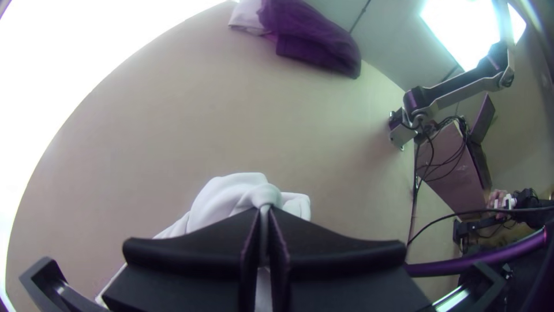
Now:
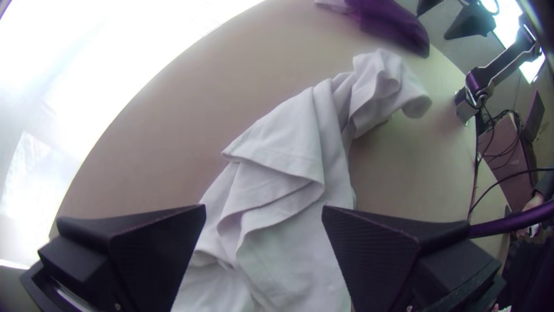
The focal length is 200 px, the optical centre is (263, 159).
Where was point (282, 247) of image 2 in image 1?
out of view
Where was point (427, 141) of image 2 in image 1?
[350, 185]
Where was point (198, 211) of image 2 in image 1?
on the gripper
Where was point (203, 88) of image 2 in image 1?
[96, 149]
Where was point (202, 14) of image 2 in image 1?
[110, 46]
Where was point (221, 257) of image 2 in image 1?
out of view
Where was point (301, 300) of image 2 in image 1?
out of view
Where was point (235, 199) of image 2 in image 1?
hidden
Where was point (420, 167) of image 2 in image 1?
[341, 218]
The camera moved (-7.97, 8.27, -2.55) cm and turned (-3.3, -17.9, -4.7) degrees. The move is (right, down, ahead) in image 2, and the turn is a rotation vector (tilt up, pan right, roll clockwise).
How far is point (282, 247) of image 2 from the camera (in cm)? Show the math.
Same point in image 1: out of view, so can't triangulate
Depth ≈ 23.5 cm
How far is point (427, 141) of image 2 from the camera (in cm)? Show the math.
Same point in image 1: (350, 185)
Lens distortion: too large to triangulate
Depth ≈ 30.3 cm
